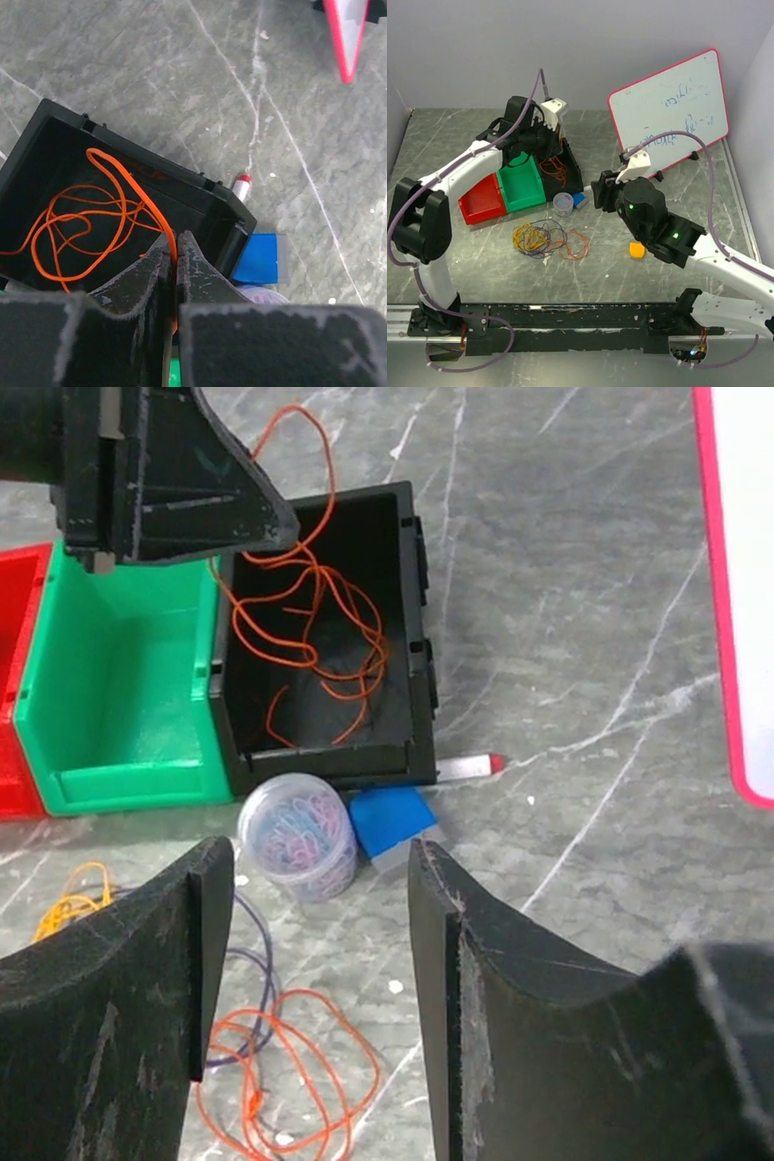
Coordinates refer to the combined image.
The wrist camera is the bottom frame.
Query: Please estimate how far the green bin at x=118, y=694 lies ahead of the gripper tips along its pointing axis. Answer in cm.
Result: 28.1 cm
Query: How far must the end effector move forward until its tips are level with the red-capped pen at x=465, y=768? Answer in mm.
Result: 186 mm
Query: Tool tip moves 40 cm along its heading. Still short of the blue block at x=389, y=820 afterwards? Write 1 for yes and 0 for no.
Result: 0
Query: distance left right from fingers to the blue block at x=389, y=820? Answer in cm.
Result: right by 2.9 cm
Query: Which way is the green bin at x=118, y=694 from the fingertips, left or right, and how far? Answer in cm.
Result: left by 15.8 cm
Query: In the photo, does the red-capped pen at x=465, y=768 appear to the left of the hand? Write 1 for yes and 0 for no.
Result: 0
